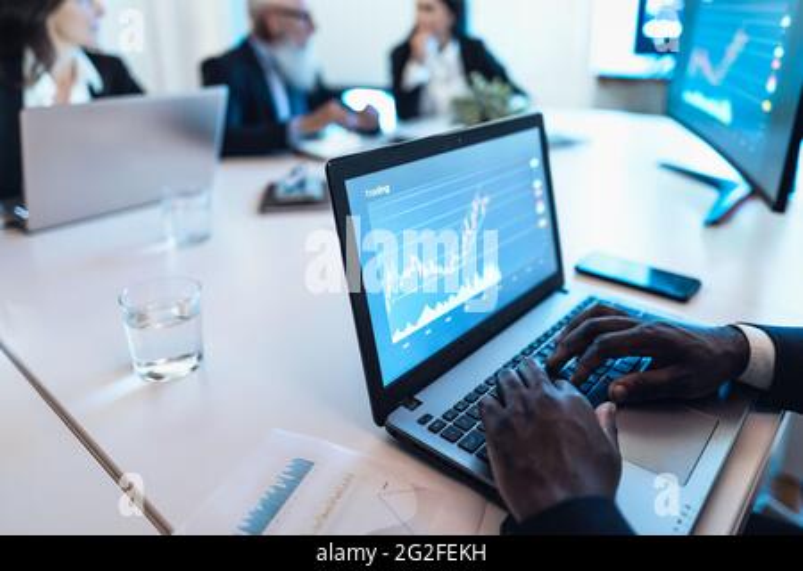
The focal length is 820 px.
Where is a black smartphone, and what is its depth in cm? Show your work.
Location: (641, 277)
Edges: (580, 263), (698, 291)
Apparent span = √((698 − 580)² + (291 − 263)²) = 121 px
Physical span ≈ 15.2 cm
Distance from the camera = focal length × physical span ÷ apparent span = 820 × 15.2 ÷ 121 = 103.0 cm
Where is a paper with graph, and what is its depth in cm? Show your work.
Location: (334, 496)
Edges: (216, 493), (484, 504)
Apparent span = √((484 − 216)² + (504 − 493)²) = 268 px
Physical span ≈ 21.2 cm
Distance from the camera = focal length × physical span ÷ apparent span = 820 × 21.2 ÷ 268 = 64.9 cm
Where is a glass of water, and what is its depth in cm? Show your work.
Location: (165, 327)
Edges: (161, 281), (168, 380)
Apparent span = √((168 − 161)² + (380 − 281)²) = 99 px
Physical span ≈ 10.2 cm
Distance from the camera = focal length × physical span ÷ apparent span = 820 × 10.2 ÷ 99 = 84.5 cm
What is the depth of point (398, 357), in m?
0.736
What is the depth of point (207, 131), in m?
1.377
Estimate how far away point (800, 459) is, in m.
1.398
